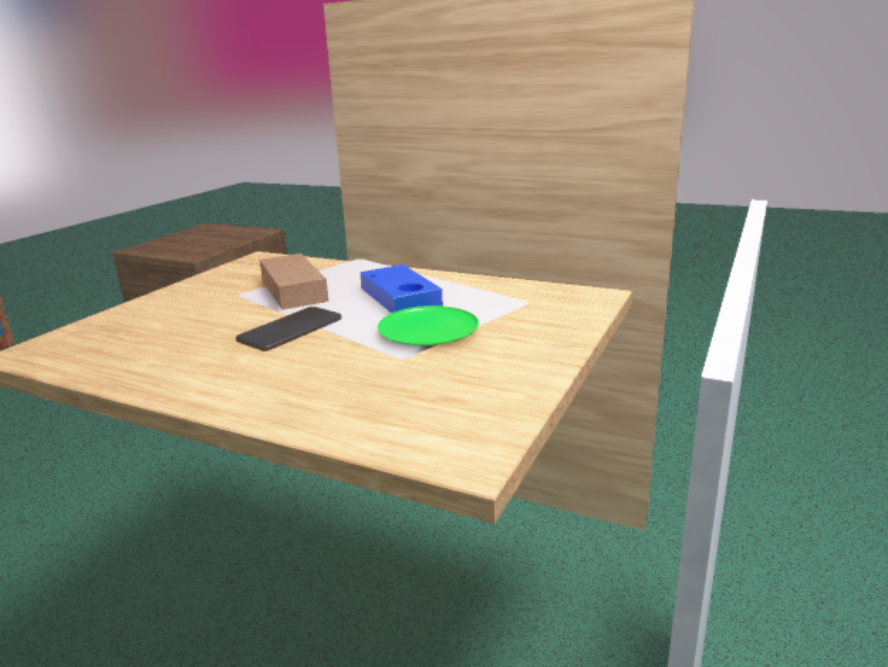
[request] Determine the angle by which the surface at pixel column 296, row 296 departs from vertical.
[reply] 0°
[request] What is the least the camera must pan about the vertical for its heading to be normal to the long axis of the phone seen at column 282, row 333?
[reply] 52°
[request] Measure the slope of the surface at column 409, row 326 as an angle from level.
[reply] 0°
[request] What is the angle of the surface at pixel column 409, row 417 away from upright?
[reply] 90°
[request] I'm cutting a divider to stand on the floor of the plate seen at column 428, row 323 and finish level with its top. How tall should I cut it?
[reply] 9mm
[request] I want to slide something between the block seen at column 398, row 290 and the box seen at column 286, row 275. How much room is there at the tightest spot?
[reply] 69mm
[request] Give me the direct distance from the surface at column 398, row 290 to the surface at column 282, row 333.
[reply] 197mm
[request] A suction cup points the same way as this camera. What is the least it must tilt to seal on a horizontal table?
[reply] 67°
